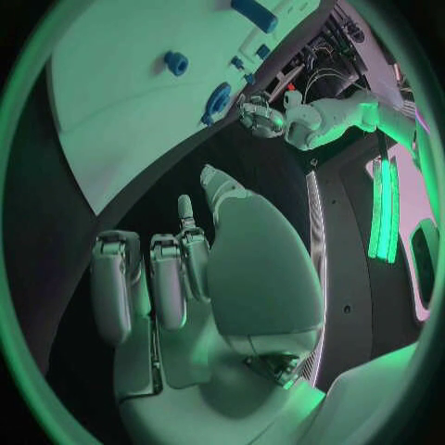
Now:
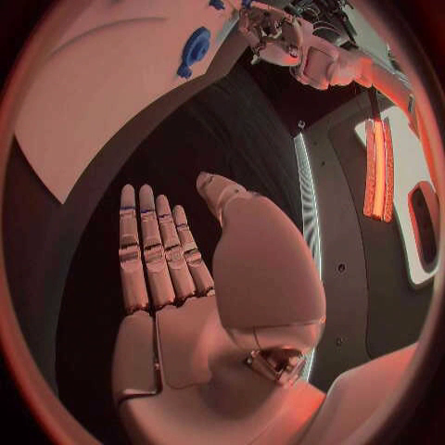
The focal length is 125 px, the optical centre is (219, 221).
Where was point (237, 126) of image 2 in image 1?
[252, 162]
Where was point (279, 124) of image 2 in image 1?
[292, 162]
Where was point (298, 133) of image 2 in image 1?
[310, 170]
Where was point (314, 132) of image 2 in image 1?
[326, 170]
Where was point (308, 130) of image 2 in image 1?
[320, 168]
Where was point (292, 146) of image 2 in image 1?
[304, 183]
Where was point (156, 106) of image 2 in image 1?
[181, 145]
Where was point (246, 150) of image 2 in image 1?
[259, 186]
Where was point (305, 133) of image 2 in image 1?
[317, 171]
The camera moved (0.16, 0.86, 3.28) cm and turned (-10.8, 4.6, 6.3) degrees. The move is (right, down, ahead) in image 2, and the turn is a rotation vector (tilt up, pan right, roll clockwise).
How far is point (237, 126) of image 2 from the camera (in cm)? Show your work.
Match in image 1: (252, 162)
Lens distortion: too large to triangulate
Estimated depth ≈ 109.1 cm
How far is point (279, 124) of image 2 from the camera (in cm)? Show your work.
Match in image 1: (292, 162)
Lens distortion: too large to triangulate
Estimated depth ≈ 175.5 cm
